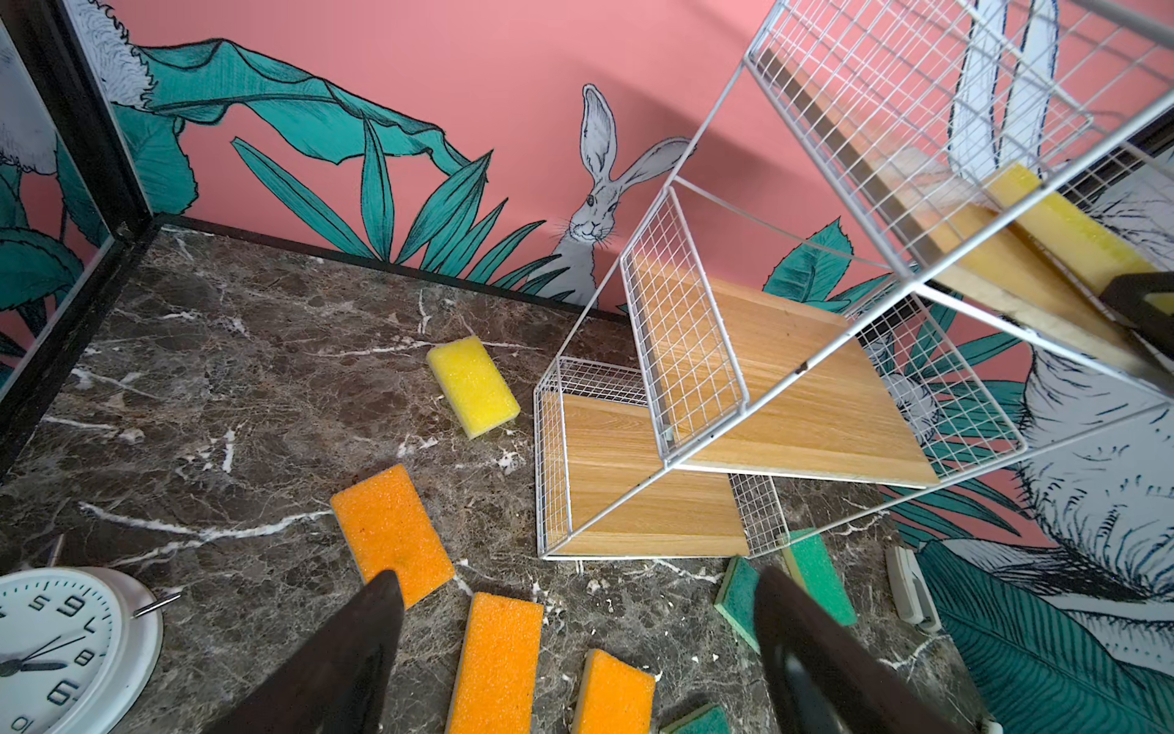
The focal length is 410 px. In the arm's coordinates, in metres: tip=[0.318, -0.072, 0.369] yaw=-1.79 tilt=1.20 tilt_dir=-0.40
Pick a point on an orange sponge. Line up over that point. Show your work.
Orange sponge: pixel (393, 539)
Spot straight below the gripper: (399, 686)
Gap right in the image ≈ -0.035 m
Gap up in the image ≈ 0.101 m
Image right, in the arm's axes = (cos(yaw), sin(yaw)) = (cos(-1.79), sin(-1.79)) = (-0.217, -0.976)
Image up, in the arm's axes = (-sin(yaw), cos(yaw)) = (0.976, -0.217)
Move = gap right × image right + gap up × image up = -0.035 × (-0.217, -0.976) + 0.101 × (0.976, -0.217) = (0.106, 0.012) m
Target = tip + move = (0.318, -0.072) + (0.106, 0.012) = (0.424, -0.060) m
Distance to move = √(0.106² + 0.012²) = 0.107 m
Lined up to begin with (within 0.02 m)? 0.107 ≥ 0.02, so no
